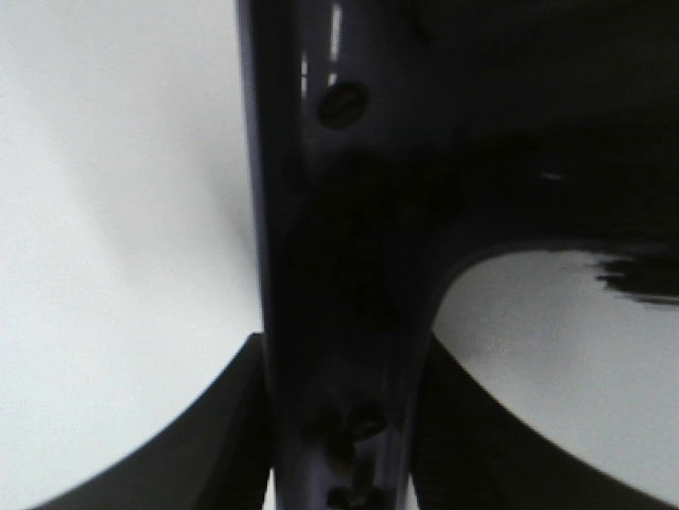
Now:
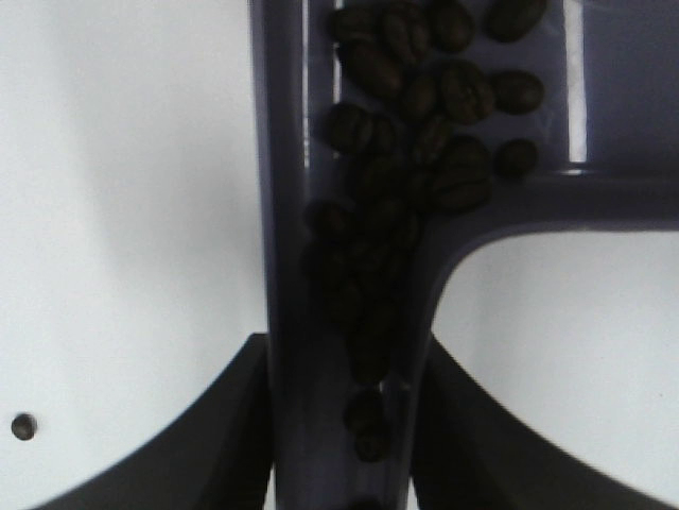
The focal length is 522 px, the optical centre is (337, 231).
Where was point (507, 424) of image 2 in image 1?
on the gripper
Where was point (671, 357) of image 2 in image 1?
out of view
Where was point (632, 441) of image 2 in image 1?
out of view
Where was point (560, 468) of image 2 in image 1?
on the gripper
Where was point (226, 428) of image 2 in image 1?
on the gripper
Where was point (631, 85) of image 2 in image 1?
out of view
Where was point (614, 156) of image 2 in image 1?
out of view
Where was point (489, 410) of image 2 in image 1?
on the gripper
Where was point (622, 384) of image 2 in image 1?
out of view
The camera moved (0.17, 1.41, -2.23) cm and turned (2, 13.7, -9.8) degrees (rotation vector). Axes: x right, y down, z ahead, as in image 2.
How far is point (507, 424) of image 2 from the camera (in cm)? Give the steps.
Same point in image 1: it moves with the camera, so can't triangulate
Estimated depth ≈ 8.1 cm
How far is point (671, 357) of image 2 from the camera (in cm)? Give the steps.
Same point in image 1: out of view, so can't triangulate
Estimated depth ≈ 17.9 cm
